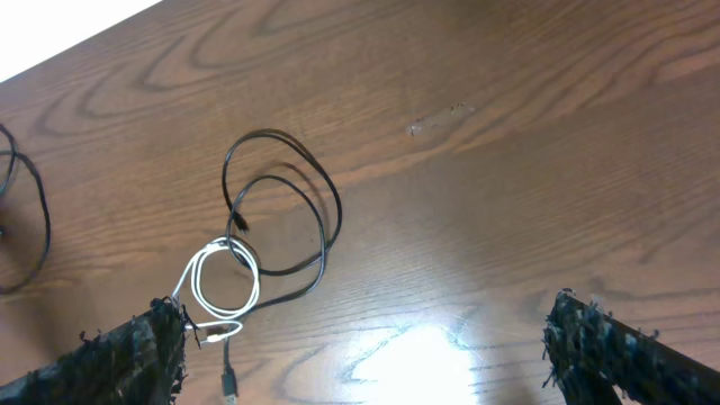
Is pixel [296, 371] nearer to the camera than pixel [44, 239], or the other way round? Pixel [296, 371] is the nearer one.
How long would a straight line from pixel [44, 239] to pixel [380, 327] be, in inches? Around 21.2 inches, point to point.
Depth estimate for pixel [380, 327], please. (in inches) 17.7 inches.
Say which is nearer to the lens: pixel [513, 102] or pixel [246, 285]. Going with pixel [513, 102].
